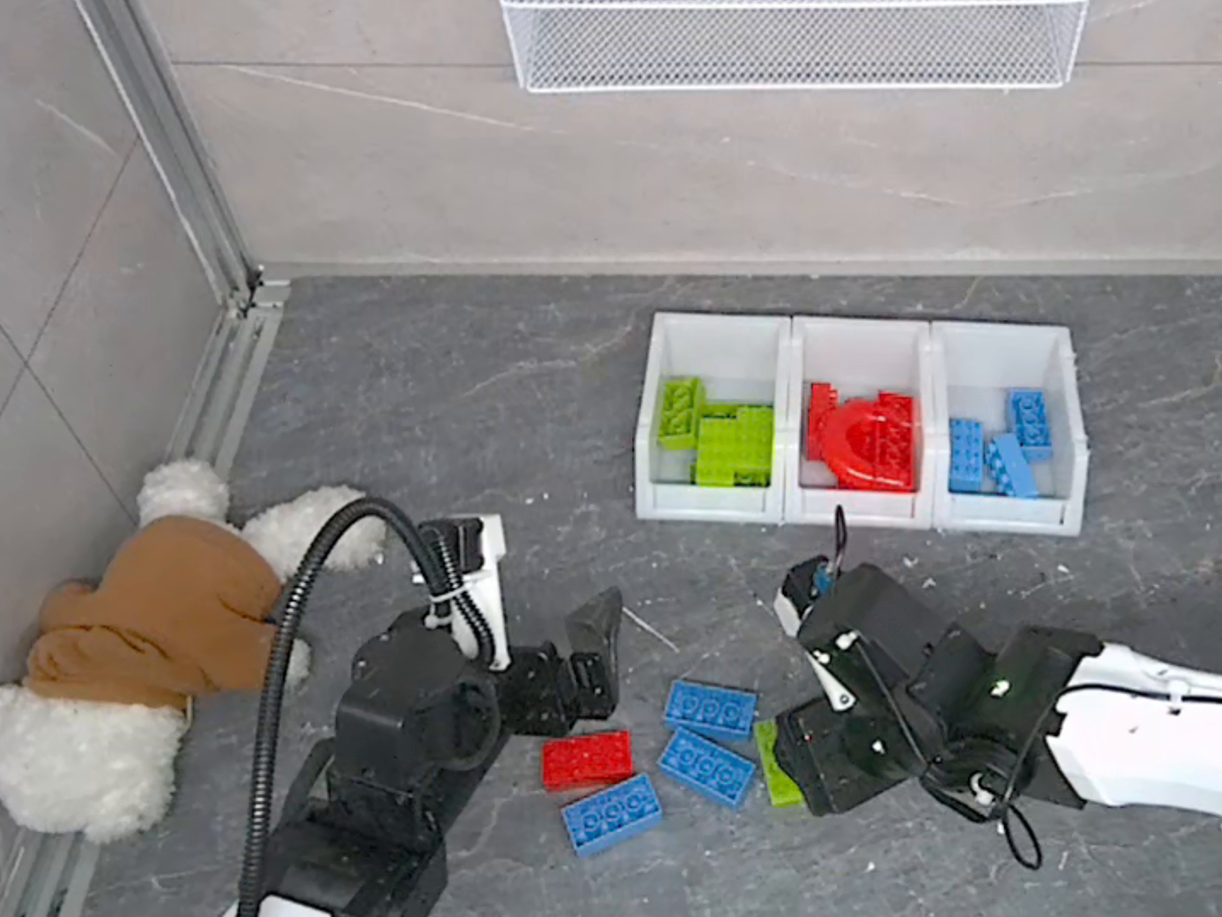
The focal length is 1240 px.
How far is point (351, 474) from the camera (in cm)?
108.0
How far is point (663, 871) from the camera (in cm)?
86.4
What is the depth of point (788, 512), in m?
1.014
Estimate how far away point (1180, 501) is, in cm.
106.6
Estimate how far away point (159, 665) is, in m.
0.881
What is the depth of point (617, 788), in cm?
88.3
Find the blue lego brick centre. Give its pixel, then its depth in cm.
(696, 762), 89.2 cm
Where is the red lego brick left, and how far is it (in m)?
(570, 761), 0.893 m
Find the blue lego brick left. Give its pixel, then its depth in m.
(595, 824), 0.872 m
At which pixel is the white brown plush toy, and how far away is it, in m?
(164, 631), 0.887 m
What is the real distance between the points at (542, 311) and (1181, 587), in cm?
63.4
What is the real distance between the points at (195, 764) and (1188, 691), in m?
0.725
